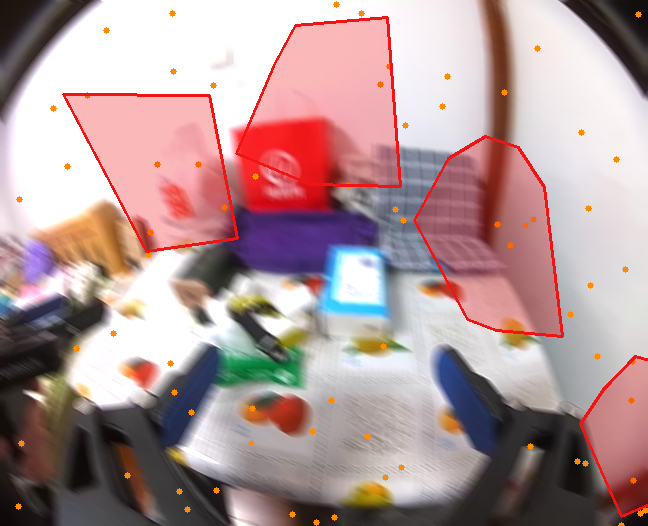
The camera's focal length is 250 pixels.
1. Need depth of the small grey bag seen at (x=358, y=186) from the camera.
It's roughly 598 mm from the lens.
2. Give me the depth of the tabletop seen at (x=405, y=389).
Looks like 285 mm.
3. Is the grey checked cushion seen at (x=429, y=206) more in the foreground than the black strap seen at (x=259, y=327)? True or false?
false
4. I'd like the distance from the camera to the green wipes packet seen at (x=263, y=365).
The green wipes packet seen at (x=263, y=365) sits about 306 mm away.
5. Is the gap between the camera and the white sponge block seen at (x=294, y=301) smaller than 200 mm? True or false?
false
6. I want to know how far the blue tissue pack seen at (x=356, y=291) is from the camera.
Somewhere near 354 mm.
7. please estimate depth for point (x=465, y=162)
The camera is 502 mm from point (x=465, y=162).
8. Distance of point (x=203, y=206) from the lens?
The camera is 567 mm from point (x=203, y=206).
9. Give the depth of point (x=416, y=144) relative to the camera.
612 mm.
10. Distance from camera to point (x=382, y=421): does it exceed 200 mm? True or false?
true
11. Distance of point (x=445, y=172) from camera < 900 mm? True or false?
true
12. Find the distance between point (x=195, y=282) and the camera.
It's about 381 mm away.
